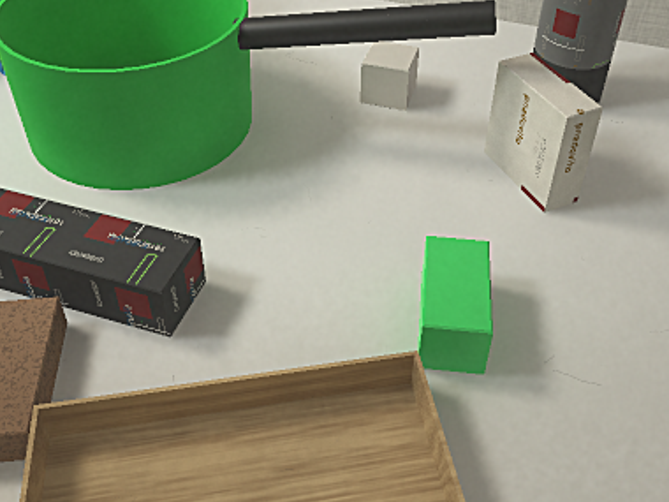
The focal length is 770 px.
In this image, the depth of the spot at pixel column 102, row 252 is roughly 430 mm.
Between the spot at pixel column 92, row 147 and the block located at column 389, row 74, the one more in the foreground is the spot at pixel column 92, row 147.
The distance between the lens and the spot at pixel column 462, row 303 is 407 mm.
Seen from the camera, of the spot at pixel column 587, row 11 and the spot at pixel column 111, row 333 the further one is the spot at pixel column 587, row 11.
